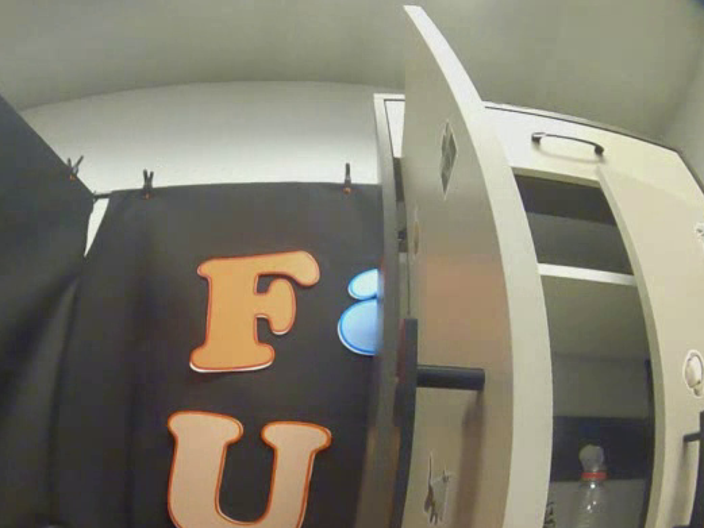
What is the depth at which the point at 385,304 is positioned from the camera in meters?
0.434

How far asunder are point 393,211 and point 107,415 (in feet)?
2.352

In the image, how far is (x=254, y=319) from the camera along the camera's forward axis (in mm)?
907

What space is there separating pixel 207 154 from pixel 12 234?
0.860 meters

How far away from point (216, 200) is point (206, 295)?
34.9 centimetres

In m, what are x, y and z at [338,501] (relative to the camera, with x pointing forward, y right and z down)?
(0.693, -0.001, 0.492)

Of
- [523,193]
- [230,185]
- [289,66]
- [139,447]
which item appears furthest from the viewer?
[289,66]

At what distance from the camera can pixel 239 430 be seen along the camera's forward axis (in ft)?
2.471

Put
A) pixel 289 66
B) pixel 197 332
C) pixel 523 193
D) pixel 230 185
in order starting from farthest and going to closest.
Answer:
pixel 289 66 → pixel 230 185 → pixel 197 332 → pixel 523 193

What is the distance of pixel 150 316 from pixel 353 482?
608mm

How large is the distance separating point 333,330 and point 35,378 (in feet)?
2.035

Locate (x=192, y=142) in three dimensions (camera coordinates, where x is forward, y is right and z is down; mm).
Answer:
(1459, -539, -528)

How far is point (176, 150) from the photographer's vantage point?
4.687ft

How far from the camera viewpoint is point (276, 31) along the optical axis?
5.170 feet

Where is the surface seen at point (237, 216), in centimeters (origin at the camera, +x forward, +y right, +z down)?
(109.9, -29.0, -14.6)

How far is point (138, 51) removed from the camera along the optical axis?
157.0 centimetres

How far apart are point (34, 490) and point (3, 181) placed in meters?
0.701

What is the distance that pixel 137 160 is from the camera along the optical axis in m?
1.388

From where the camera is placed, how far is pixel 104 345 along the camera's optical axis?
2.667 feet

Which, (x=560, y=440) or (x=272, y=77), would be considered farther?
(x=272, y=77)

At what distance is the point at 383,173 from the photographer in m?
0.533

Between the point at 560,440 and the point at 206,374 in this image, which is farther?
the point at 206,374

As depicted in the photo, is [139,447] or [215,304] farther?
[215,304]
